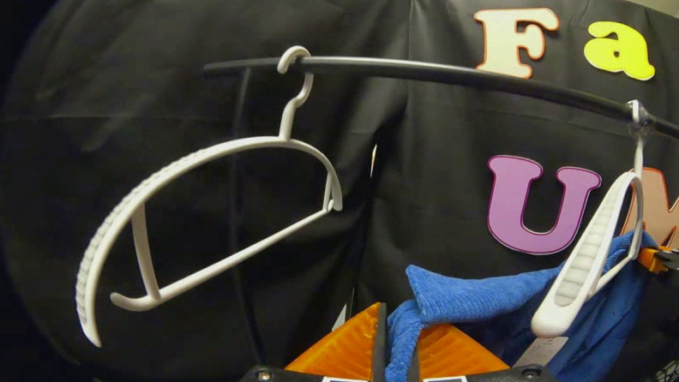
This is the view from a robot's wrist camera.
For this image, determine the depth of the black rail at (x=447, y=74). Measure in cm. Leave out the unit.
17.5
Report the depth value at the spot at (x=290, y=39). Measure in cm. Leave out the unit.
52.2
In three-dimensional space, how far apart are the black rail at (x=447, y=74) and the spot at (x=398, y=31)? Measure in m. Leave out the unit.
0.827
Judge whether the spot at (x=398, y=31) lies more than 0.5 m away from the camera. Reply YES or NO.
YES
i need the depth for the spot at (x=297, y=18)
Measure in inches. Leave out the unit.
20.3
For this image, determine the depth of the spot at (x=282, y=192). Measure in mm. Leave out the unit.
619
